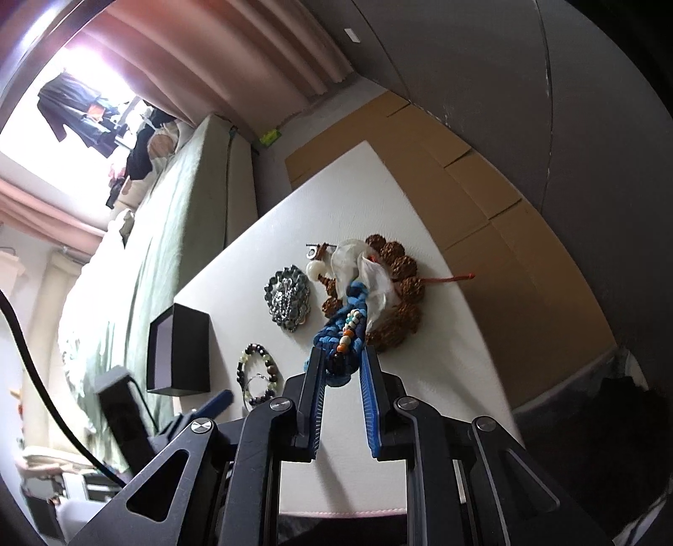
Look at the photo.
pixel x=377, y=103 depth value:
1007 mm
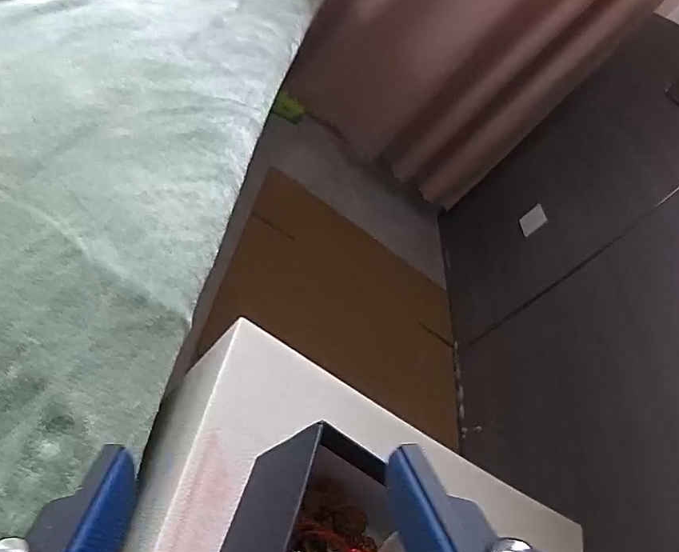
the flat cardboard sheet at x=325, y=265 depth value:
1204 mm
